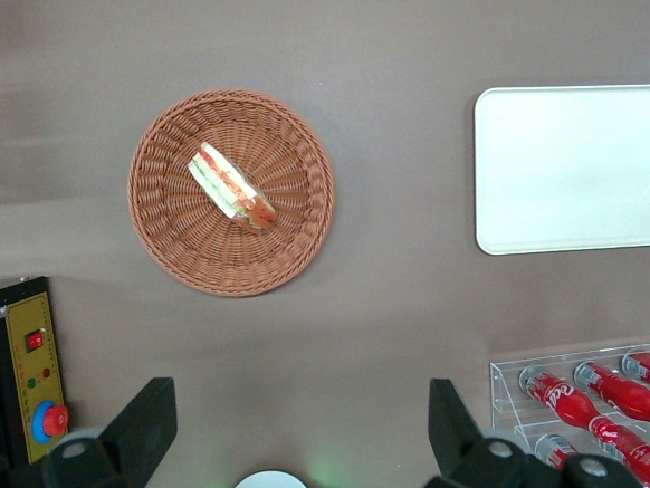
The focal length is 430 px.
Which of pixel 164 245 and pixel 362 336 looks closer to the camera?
pixel 164 245

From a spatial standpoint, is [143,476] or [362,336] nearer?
[143,476]

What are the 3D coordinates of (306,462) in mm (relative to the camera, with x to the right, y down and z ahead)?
(-31, 371, 729)

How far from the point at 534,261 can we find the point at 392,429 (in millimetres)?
371

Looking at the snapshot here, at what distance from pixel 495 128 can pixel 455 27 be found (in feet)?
0.556

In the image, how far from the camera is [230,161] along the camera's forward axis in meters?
0.598

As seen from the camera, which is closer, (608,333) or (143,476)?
(143,476)

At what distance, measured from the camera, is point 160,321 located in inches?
27.21

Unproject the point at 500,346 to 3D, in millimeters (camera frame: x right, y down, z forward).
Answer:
(300, 175, 726)

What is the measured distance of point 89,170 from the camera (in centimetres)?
66.2

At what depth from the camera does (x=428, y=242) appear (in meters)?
0.701

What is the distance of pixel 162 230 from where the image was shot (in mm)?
652

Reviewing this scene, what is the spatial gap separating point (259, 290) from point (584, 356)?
0.569 meters

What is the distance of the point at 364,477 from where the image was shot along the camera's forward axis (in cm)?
73.8

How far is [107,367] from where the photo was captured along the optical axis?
695 millimetres

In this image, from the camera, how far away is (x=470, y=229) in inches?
27.65

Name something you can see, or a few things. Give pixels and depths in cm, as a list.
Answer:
- tray [585, 168]: 70.0 cm
- basket [168, 242]: 65.3 cm
- sandwich [231, 184]: 57.4 cm

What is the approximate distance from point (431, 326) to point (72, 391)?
58.9cm
